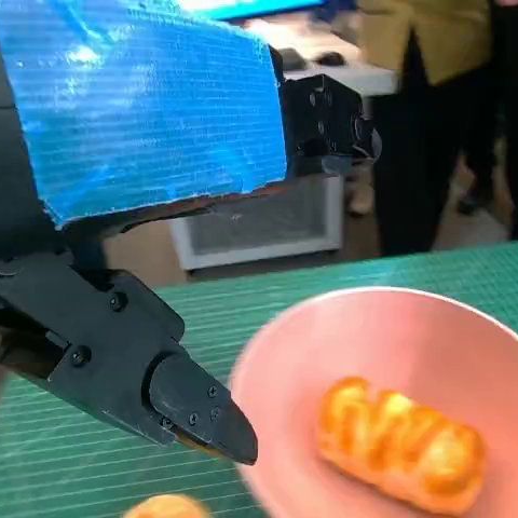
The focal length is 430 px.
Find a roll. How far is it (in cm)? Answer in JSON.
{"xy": [400, 444], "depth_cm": 26.4}
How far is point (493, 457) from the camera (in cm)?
26.9
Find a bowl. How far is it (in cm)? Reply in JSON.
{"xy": [480, 345], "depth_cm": 29.7}
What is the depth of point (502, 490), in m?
0.250
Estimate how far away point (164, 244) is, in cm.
179.6
